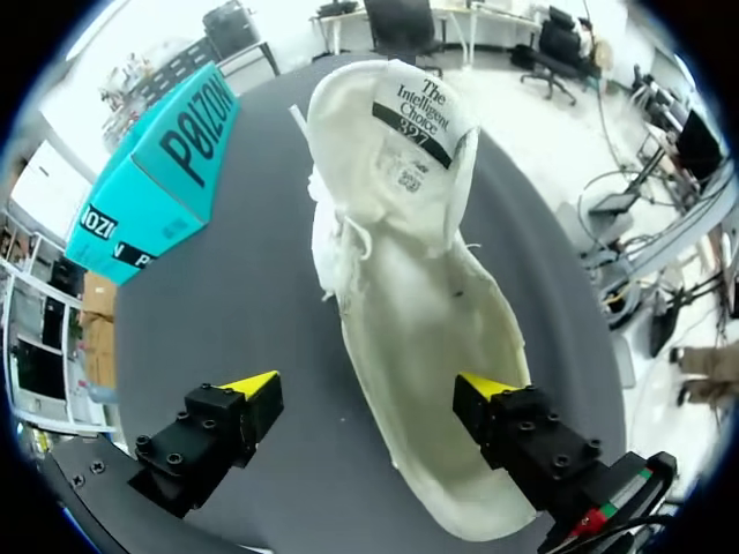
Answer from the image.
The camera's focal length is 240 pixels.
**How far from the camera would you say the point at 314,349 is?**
195 mm

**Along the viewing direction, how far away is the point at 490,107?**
1357 mm

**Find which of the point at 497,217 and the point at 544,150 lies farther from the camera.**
the point at 544,150

